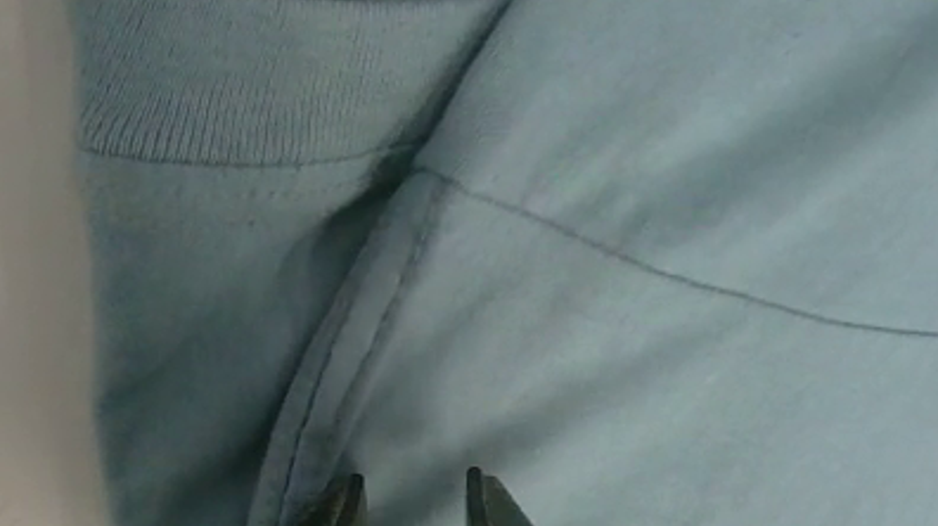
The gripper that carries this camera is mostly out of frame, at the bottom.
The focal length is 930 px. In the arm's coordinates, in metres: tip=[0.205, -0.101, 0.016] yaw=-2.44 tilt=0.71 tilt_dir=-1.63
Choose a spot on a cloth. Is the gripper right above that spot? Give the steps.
Cloth: pixel (688, 174)
Where the gripper would land: (378, 474)
Gap right in the image ≈ 0.062 m
Gap up in the image ≈ 0.046 m
Image right, in the arm's axes = (cos(yaw), sin(yaw)) = (cos(-2.44), sin(-2.44)) = (-0.764, -0.645)
Image up, in the arm's axes = (-sin(yaw), cos(yaw)) = (0.645, -0.764)
Move = gap right × image right + gap up × image up = 0.062 × (-0.764, -0.645) + 0.046 × (0.645, -0.764) = (-0.018, -0.075) m
Goal = tip + move = (0.205, -0.101) + (-0.018, -0.075) = (0.187, -0.176) m
Length of the move = √((-0.018)² + (-0.075)²) = 0.077 m
Lined up (within 0.02 m)? 0.077 ≥ 0.02, so no
